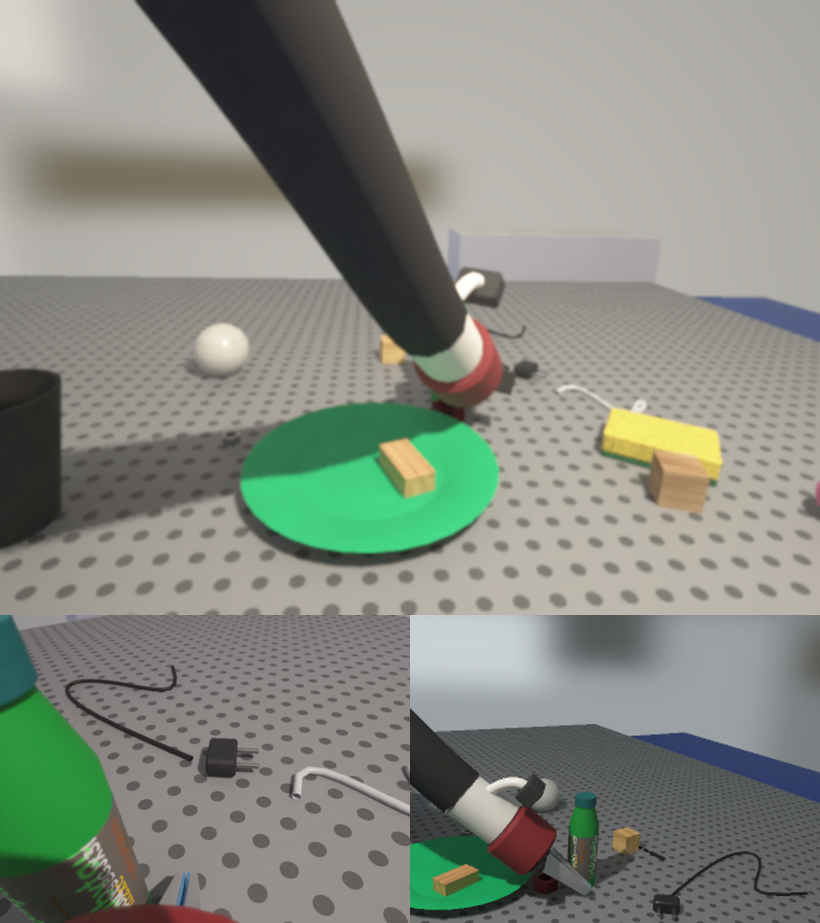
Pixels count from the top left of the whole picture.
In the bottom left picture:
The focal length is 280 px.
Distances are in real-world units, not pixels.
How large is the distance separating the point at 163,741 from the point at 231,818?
109 millimetres

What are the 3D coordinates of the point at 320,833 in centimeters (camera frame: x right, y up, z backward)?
(7.2, -4.0, -17.3)

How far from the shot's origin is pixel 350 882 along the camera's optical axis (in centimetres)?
14.9

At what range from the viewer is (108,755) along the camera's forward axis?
0.25m

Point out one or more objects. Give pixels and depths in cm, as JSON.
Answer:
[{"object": "plug", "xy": [226, 757], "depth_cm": 20.8}, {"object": "bottle", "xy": [55, 806], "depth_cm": 6.7}]

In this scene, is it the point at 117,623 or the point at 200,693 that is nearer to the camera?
the point at 200,693

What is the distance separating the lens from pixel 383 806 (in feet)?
0.61

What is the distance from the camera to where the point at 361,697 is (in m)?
0.31

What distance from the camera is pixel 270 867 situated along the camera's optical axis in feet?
0.52

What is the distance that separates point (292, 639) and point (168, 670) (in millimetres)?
236

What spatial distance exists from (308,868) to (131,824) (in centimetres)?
11.3

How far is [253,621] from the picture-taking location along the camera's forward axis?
584 millimetres

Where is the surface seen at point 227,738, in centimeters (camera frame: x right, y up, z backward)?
(1.8, 2.4, -22.6)

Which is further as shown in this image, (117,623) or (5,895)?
(117,623)

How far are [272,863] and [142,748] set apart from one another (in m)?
0.15

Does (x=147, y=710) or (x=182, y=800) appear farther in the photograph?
(x=147, y=710)

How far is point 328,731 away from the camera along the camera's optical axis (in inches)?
10.18

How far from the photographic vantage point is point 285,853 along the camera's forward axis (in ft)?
0.54
